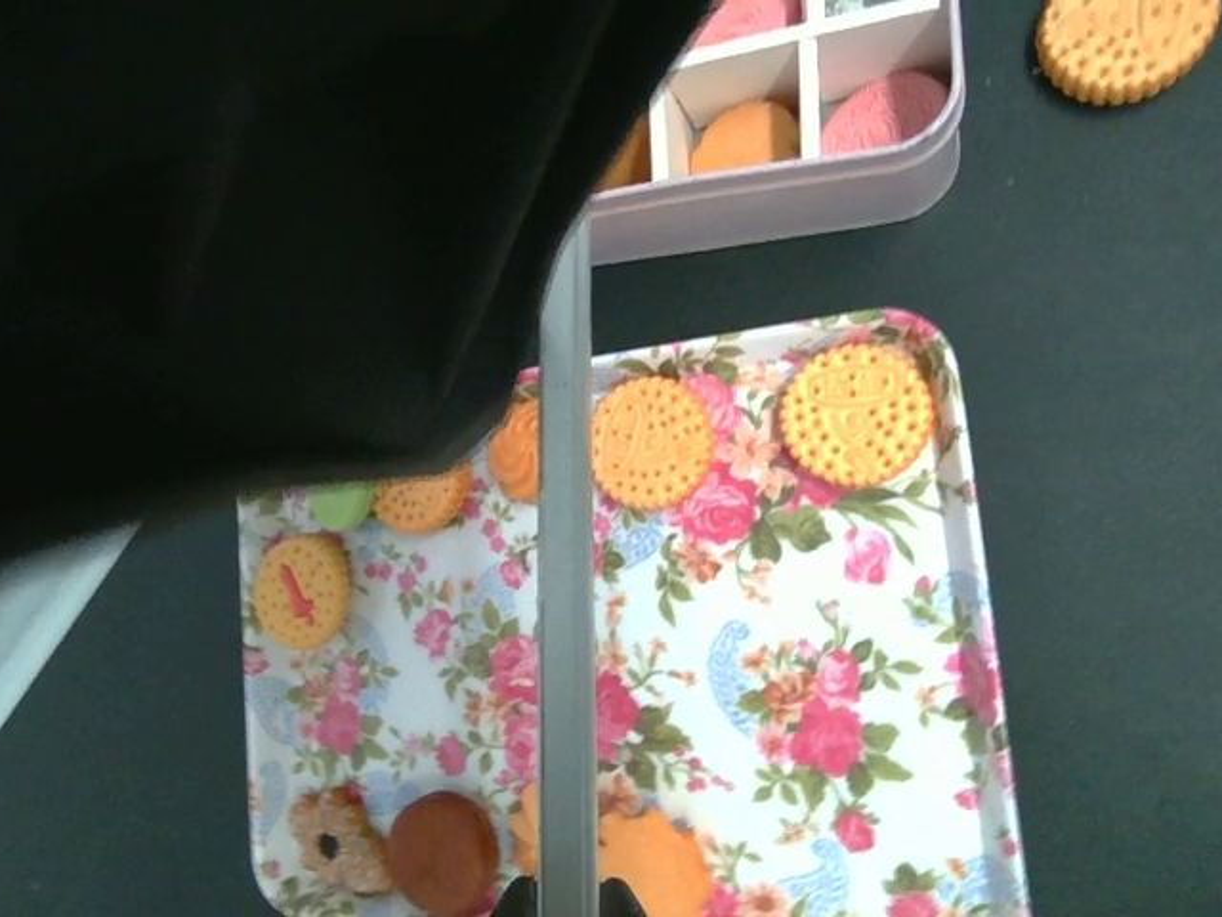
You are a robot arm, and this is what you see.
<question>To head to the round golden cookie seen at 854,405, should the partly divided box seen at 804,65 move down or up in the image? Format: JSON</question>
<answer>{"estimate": "down"}</answer>
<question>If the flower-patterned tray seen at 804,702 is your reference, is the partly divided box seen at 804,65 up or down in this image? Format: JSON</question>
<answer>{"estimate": "up"}</answer>
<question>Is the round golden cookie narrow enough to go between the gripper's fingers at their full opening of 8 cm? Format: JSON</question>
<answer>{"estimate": true}</answer>
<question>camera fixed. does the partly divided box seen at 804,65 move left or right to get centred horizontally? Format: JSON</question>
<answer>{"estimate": "left"}</answer>
